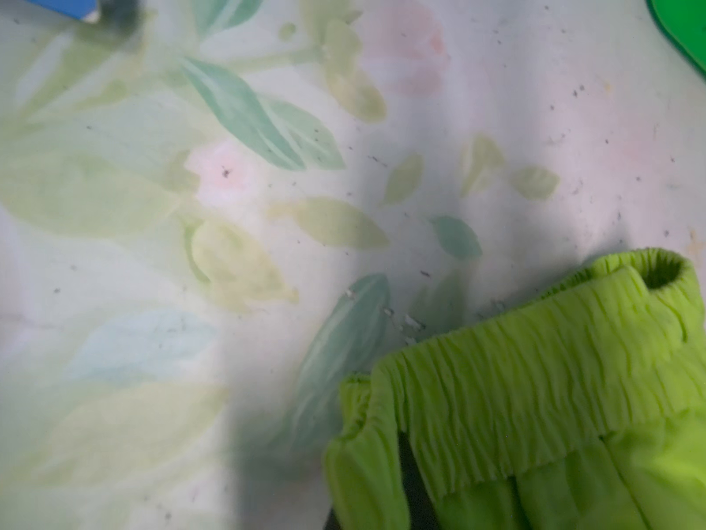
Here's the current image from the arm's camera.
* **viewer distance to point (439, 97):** 12.8 cm
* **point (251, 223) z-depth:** 10.5 cm
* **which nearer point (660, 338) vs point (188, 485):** Point (188, 485)
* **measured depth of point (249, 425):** 10.0 cm
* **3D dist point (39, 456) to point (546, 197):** 20.5 cm
